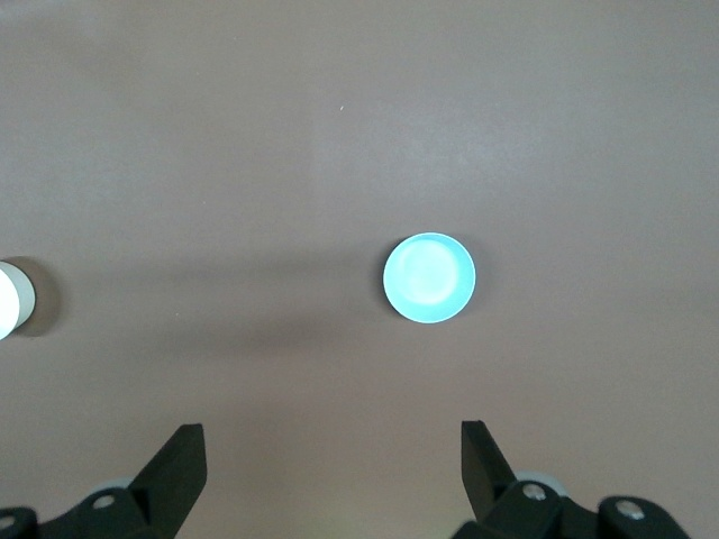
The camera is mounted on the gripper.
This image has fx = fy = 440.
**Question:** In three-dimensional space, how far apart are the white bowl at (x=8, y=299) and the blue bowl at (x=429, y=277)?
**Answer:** Just about 56.2 centimeters.

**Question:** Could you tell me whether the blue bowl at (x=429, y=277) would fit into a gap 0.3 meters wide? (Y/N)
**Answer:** Y

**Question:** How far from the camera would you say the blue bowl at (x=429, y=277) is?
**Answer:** It's about 60.6 centimeters away.

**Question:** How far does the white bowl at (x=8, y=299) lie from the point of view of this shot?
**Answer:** Somewhere near 56.7 centimeters.

